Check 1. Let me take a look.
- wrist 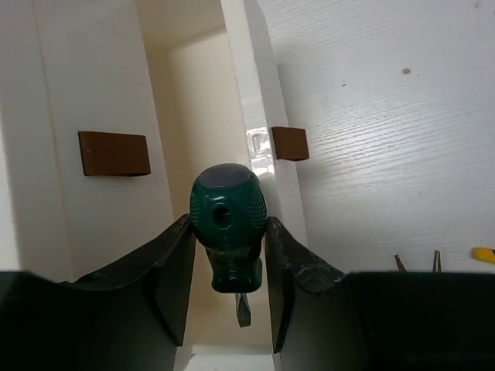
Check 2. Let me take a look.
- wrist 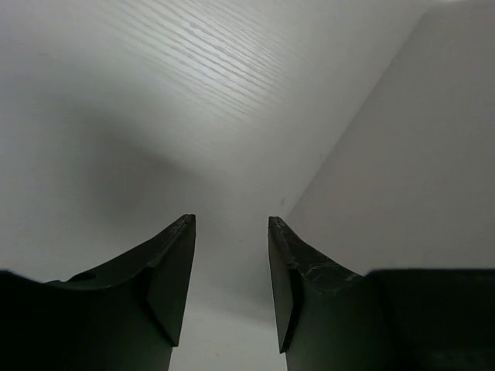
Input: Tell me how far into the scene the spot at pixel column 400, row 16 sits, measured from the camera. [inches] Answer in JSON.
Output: {"estimate_in": 9.6}
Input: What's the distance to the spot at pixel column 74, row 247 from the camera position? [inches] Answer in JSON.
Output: {"estimate_in": 9.5}
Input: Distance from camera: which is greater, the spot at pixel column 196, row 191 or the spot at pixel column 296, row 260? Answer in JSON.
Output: {"estimate": "spot at pixel column 196, row 191"}
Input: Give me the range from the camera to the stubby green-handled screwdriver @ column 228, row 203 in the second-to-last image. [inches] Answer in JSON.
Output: {"estimate_in": 5.0}
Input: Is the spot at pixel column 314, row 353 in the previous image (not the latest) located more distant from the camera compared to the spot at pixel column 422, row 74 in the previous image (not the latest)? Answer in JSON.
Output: {"estimate": false}
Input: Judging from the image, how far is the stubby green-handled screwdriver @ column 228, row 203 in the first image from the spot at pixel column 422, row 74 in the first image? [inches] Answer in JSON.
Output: {"estimate_in": 9.8}
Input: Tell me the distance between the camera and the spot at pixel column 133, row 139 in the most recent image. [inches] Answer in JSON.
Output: {"estimate_in": 8.8}
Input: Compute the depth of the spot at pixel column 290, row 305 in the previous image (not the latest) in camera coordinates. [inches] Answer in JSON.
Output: {"estimate_in": 2.7}
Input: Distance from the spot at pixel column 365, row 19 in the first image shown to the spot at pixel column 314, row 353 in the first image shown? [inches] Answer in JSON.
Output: {"estimate_in": 12.6}
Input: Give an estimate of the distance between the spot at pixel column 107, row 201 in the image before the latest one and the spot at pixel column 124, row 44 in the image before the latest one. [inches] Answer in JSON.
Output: {"estimate_in": 3.9}
